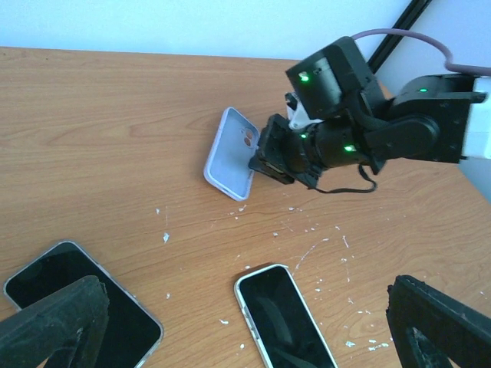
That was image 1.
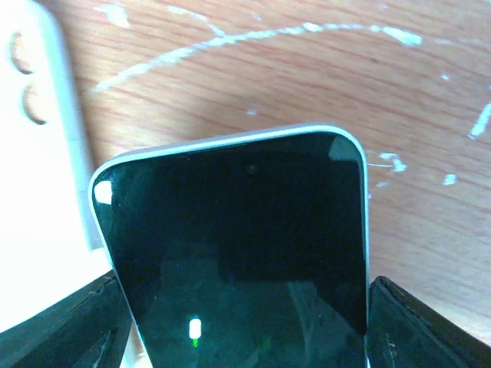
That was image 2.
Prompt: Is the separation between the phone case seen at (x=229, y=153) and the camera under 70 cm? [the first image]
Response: yes

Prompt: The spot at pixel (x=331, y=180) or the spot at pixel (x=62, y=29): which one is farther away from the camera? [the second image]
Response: spot at pixel (x=62, y=29)

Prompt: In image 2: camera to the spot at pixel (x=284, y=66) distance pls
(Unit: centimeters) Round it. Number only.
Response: 10

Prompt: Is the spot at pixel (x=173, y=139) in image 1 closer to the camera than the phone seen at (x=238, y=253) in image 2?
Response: no

